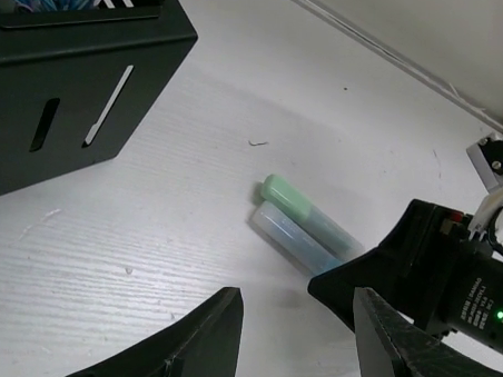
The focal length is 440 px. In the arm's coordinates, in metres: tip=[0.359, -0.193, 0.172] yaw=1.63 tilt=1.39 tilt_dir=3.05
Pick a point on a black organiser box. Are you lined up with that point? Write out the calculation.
Black organiser box: at (55, 88)
Where the gripper would land if lowered vertically: (137, 364)
Gap right in the image ≈ -0.084 m
Gap up in the image ≈ 0.083 m
Image right, in the arm's axes = (cos(yaw), sin(yaw)) = (cos(1.63), sin(1.63)) = (-0.059, 0.998)
Image up, in the arm's axes = (-sin(yaw), cos(yaw)) = (-0.998, -0.059)
Move = gap right × image right + gap up × image up = -0.084 × (-0.059, 0.998) + 0.083 × (-0.998, -0.059) = (-0.078, -0.089) m
New position = tip + move = (0.359, -0.193) + (-0.078, -0.089) = (0.281, -0.282) m
Length of the move = √((-0.078)² + (-0.089)²) = 0.118 m
Lined up (within 0.02 m)? 0.118 ≥ 0.02, so no
